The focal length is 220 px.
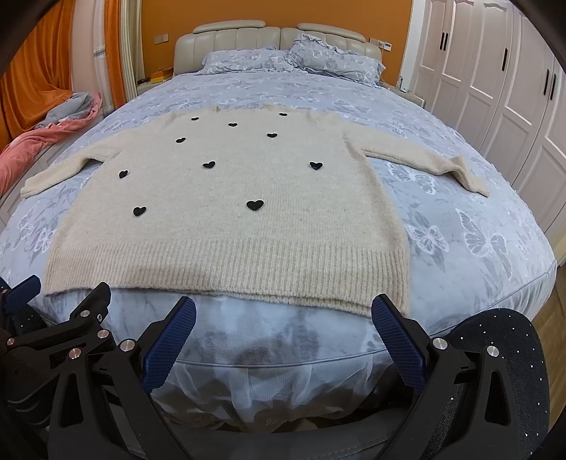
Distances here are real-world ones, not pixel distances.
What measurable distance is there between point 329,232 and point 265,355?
0.143 m

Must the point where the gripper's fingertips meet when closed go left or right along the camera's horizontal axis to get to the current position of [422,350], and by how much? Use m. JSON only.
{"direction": "right", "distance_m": 0.051}

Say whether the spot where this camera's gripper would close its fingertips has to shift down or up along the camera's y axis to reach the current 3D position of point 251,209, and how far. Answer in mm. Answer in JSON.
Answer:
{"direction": "up", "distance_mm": 69}

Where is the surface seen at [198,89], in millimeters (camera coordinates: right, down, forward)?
(-406, -696, 801)

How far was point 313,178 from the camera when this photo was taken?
30.4 centimetres

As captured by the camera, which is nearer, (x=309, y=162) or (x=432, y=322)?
(x=432, y=322)

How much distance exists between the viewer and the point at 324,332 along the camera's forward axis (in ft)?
0.593

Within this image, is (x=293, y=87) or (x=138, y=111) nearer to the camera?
(x=138, y=111)

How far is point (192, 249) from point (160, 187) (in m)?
0.138

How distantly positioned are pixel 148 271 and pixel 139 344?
15.2 centimetres

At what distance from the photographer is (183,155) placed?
0.337 m

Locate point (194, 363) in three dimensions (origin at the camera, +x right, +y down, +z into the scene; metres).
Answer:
(-0.078, 0.109, 0.154)

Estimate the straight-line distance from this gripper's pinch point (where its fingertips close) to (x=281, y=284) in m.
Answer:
0.068

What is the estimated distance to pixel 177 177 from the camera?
11.52 inches

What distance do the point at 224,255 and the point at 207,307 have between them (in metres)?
0.055

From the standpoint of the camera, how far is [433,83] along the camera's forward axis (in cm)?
146.6

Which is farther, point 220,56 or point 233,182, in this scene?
point 220,56

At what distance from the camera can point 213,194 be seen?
0.271m

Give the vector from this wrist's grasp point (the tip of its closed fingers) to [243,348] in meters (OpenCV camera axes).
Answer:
(-0.036, 0.059, 0.039)

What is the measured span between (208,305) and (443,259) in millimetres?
286

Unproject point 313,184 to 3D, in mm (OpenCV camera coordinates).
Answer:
(39, -72, 293)

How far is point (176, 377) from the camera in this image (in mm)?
145

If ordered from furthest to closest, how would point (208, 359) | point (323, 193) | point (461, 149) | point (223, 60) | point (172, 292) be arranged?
1. point (223, 60)
2. point (461, 149)
3. point (323, 193)
4. point (172, 292)
5. point (208, 359)

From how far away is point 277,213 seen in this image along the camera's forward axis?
0.253m

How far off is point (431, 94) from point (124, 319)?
2718 millimetres

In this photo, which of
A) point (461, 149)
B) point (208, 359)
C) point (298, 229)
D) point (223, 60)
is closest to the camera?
point (208, 359)

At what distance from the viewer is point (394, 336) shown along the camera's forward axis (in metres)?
0.082
